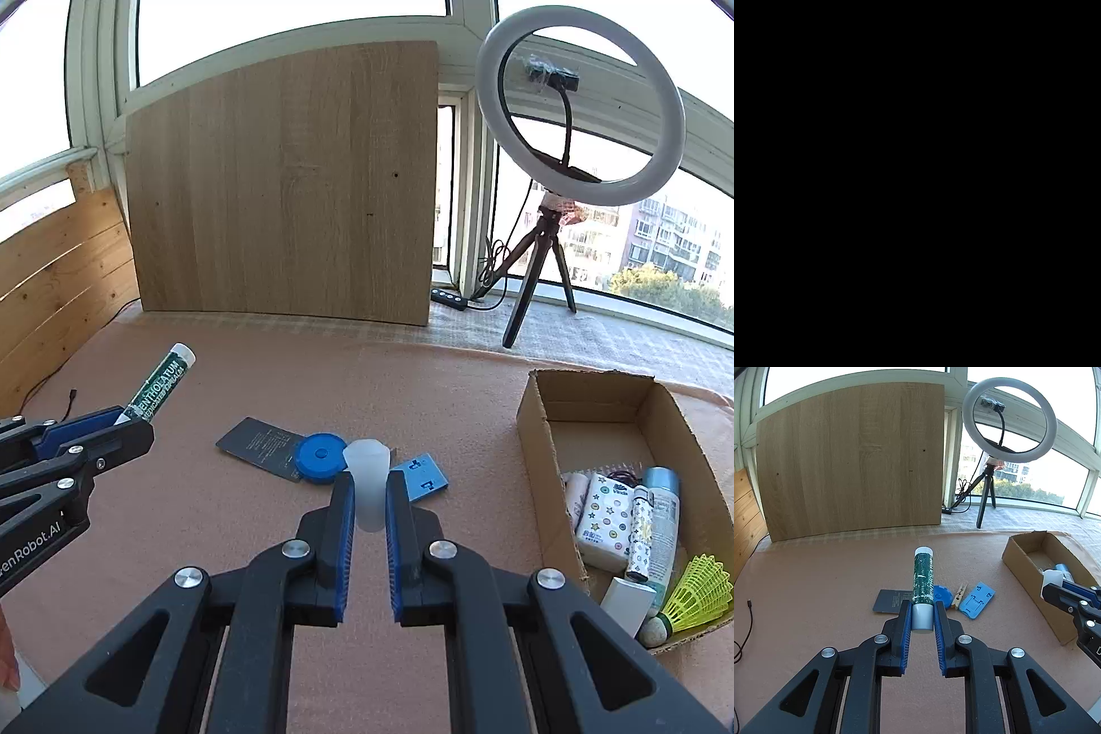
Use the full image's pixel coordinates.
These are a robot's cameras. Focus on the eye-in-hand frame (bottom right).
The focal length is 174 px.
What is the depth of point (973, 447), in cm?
47.8
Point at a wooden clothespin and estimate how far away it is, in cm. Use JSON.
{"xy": [959, 593], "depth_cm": 30.3}
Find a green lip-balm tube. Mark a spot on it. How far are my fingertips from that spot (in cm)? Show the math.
Where the fingertips would meet: at (922, 604), depth ≈ 13.1 cm
Green lip-balm tube: at (923, 576), depth ≈ 13.1 cm
Forward = object depth - fingertip depth = 13.1 - 13.1 = 0.0 cm
Right of the fingertips ≈ 0.1 cm
Down from the fingertips ≈ -2.2 cm
Distance = √(forward² + right² + down²) = √(0.0² + 0.1² + (-2.2)²) = 2.2 cm
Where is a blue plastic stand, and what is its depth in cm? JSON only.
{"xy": [976, 600], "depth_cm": 29.8}
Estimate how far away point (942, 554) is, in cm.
39.5
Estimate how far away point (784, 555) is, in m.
0.370
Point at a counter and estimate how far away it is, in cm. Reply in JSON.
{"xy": [809, 593], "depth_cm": 29.3}
